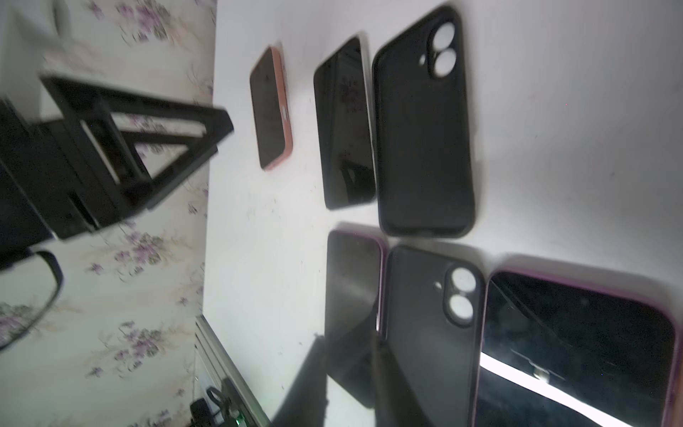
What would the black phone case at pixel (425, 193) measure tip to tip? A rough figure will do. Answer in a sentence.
The overall length of the black phone case at pixel (425, 193) works out to 15cm.

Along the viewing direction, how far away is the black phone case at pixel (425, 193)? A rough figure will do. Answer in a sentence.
From the viewpoint of this photo, the black phone case at pixel (425, 193) is 18cm away.

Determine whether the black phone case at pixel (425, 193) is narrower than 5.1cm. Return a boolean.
false

